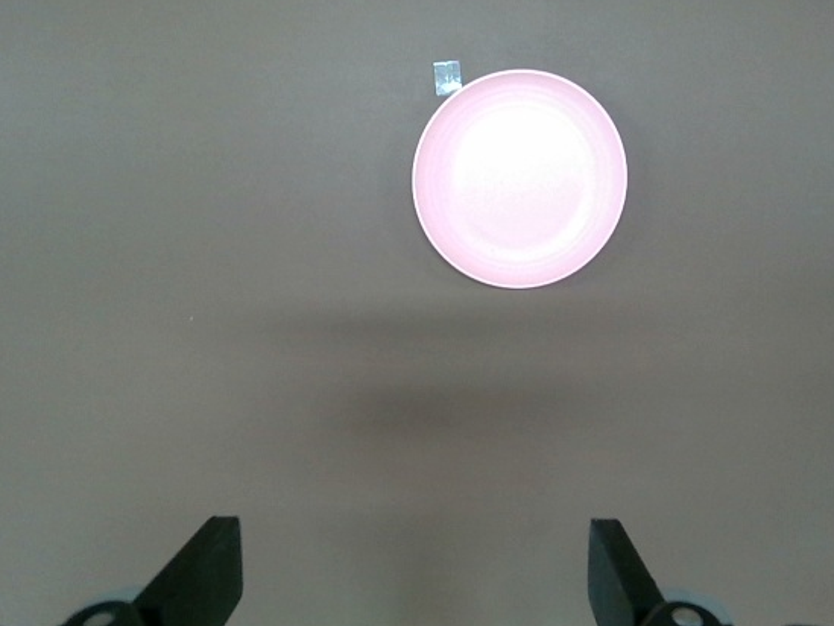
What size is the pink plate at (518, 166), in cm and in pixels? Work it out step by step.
Physical span ~ 19.9 cm
Edge pixels: (520, 70), (520, 287)
Span in the image = 287 - 70 = 217 px
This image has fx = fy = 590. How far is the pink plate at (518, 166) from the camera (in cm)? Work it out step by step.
Distance from the camera = focal length * physical span / span in the image = 590 * 19.9 / 217 = 54.1 cm
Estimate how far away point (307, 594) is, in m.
0.661
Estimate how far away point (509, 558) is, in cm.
64.8
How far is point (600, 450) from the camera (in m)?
0.621
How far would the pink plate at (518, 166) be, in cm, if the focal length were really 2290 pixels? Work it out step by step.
Distance from the camera = focal length * physical span / span in the image = 2290 * 19.9 / 217 = 210.0 cm
